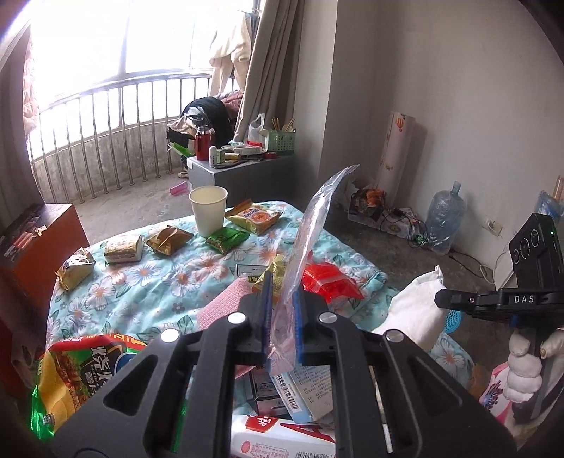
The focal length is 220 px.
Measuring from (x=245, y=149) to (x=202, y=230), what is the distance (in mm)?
876

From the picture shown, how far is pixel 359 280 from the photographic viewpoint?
33.3 cm

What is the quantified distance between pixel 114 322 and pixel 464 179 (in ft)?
6.067

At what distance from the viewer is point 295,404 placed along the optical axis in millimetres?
125

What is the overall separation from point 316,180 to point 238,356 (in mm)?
1408

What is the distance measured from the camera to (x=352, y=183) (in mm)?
1658

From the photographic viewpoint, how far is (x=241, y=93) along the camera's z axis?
1478mm

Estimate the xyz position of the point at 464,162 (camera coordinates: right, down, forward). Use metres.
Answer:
(1.289, -0.435, 1.086)

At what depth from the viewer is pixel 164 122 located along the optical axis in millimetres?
1747

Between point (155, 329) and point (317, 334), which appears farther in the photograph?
point (155, 329)

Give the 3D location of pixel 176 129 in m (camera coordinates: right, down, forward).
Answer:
(-0.824, -0.735, 1.413)

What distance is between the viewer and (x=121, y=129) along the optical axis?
1468 mm

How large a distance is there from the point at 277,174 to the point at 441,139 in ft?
4.013

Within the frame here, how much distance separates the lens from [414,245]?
50.48 inches

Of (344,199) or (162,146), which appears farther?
(162,146)

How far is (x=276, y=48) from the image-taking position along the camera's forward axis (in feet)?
3.485

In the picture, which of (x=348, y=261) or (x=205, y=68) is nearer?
(x=348, y=261)

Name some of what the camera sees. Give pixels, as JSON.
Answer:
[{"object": "clear plastic wrapper", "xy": [314, 225]}]
